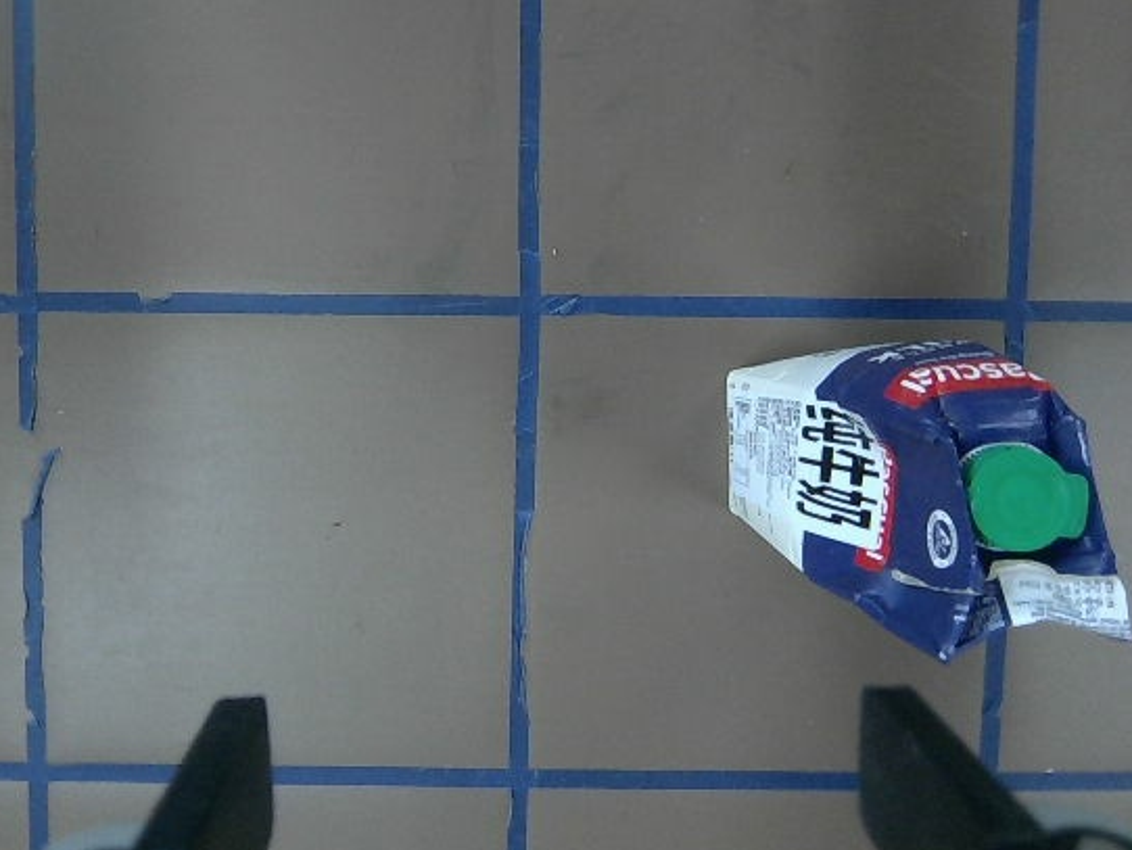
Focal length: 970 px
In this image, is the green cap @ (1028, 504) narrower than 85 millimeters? Yes
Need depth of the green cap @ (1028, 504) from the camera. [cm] 28.7
